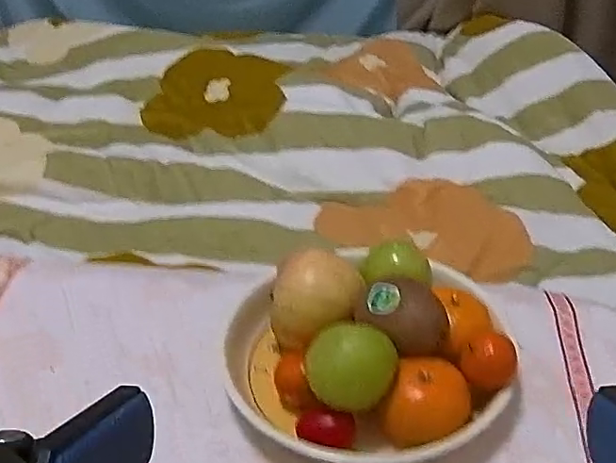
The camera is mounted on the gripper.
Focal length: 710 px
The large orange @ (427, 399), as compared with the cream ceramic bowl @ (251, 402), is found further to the right in the image.
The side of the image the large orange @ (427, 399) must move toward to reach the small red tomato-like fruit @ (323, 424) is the left.
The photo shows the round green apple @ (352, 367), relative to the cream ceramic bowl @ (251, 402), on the right.
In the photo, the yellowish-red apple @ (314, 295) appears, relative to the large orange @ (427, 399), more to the left.
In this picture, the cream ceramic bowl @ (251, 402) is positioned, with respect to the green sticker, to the left.
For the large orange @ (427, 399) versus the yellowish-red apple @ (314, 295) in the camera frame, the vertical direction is down.
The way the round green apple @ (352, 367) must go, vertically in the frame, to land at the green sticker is up.
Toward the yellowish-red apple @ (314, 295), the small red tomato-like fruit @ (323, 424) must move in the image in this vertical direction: up.
